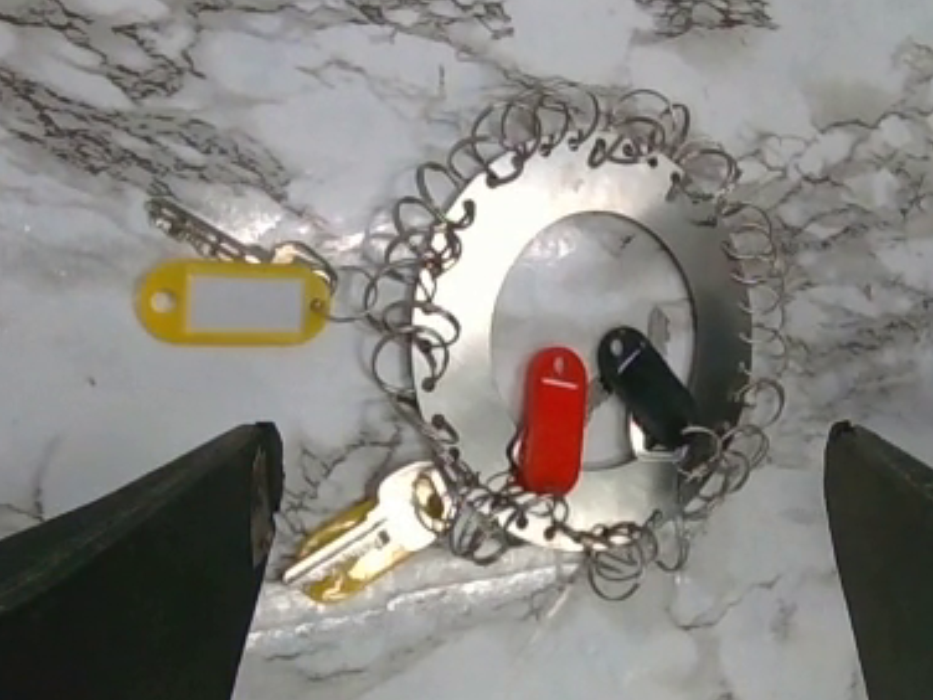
> Which is nearer the left edge of the frame, the red key at column 559, row 376 or the yellow plastic tag at column 194, row 301?
a) the red key
b) the yellow plastic tag
b
> To grab the yellow plastic tag at column 194, row 301 from the side while staying clear of the red key at column 559, row 376, approach from its left or right side, camera's view?
a) right
b) left
b
